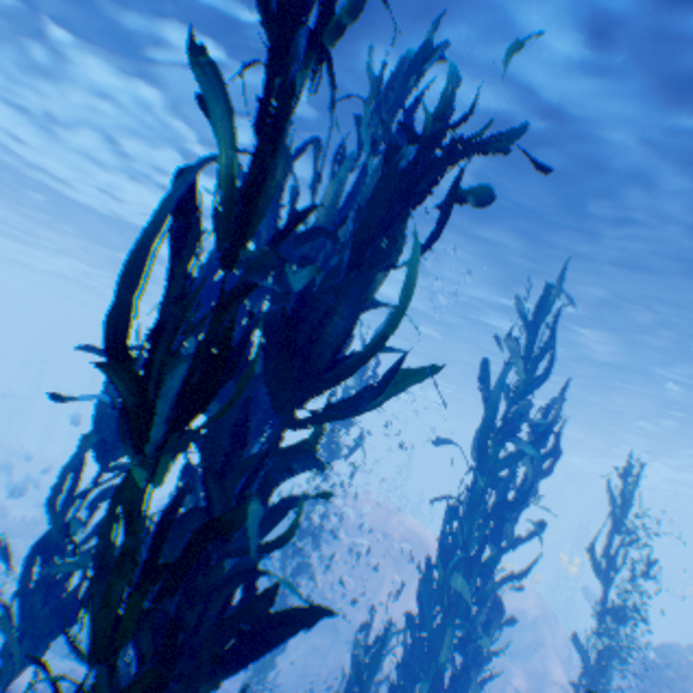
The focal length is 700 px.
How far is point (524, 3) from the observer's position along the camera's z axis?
31.1 feet

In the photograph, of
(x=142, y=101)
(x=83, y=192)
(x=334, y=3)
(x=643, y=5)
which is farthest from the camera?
(x=83, y=192)

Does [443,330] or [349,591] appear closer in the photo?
[349,591]

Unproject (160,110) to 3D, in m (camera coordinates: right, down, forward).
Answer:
(-4.17, -5.44, 17.58)

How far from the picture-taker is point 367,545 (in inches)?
794

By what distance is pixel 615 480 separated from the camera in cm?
6289

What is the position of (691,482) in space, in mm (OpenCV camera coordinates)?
(25539, 10091, 47667)

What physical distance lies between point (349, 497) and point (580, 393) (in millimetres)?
15466

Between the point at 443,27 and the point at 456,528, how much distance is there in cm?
739

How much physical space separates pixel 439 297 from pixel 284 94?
2214cm

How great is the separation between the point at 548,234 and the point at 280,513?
1403cm

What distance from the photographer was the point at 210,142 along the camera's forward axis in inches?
723

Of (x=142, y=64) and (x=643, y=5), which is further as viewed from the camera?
(x=142, y=64)

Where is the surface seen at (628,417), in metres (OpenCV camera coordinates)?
(14.18, 3.58, 32.97)

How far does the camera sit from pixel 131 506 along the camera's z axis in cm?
268

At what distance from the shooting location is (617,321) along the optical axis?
20.2 m

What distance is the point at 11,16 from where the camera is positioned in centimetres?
1578

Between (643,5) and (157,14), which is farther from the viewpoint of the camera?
(157,14)

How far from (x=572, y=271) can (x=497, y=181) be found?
4.39 meters

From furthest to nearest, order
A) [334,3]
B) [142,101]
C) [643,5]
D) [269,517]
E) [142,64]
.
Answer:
[142,101], [142,64], [334,3], [643,5], [269,517]

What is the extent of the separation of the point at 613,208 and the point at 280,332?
12155 mm

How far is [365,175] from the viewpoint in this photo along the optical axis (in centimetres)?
547

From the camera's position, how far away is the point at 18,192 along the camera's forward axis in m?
31.1
